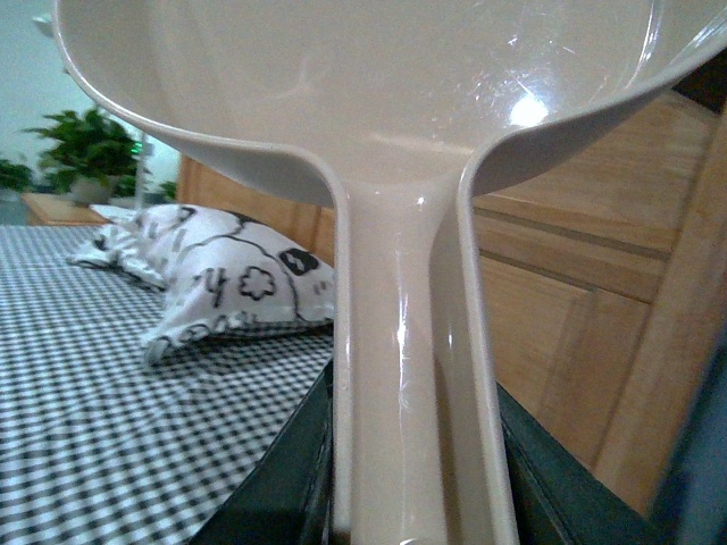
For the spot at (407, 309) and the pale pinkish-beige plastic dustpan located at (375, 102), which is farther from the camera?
The pale pinkish-beige plastic dustpan located at (375, 102)
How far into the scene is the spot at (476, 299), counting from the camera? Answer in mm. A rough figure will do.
About 81mm
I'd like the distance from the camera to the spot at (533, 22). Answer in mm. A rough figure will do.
About 174mm
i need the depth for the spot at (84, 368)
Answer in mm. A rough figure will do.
About 634mm
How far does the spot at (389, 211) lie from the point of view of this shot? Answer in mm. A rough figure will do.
About 111mm
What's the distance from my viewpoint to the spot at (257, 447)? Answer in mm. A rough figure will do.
About 538mm
